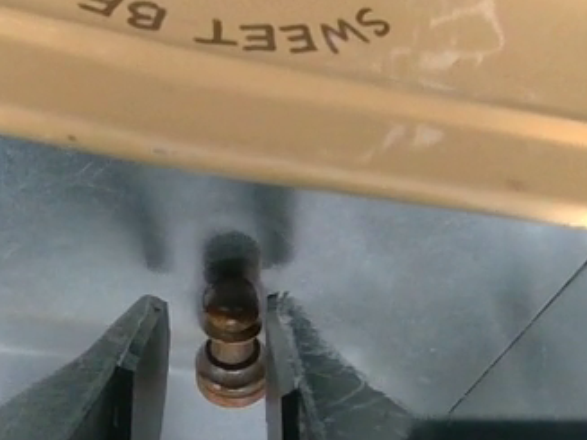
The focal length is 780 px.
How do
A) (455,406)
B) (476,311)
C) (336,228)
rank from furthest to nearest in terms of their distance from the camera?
(455,406)
(476,311)
(336,228)

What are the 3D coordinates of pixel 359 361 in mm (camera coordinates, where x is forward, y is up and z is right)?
(182, -33, 15)

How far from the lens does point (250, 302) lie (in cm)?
15.1

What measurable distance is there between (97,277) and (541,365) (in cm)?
9.5

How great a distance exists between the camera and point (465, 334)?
0.17 meters

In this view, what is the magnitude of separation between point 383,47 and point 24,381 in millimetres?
139

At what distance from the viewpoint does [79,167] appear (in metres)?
0.13

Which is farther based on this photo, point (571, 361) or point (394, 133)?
point (571, 361)

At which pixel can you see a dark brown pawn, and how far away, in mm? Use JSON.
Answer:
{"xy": [230, 347], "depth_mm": 150}

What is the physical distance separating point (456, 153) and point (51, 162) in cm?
8.3

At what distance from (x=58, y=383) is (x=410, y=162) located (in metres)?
0.06

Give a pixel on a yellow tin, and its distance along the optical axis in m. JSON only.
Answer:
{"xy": [207, 13], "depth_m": 0.066}

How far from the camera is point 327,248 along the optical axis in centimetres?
14.9

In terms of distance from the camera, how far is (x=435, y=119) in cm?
6.5

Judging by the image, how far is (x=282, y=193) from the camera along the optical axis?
0.14 meters

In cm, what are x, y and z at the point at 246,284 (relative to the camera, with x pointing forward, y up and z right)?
(15.2, -1.3, -0.9)

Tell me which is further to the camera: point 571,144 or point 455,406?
point 455,406

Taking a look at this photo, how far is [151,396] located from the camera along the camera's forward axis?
0.430 feet

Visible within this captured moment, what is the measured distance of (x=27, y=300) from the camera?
15.5cm
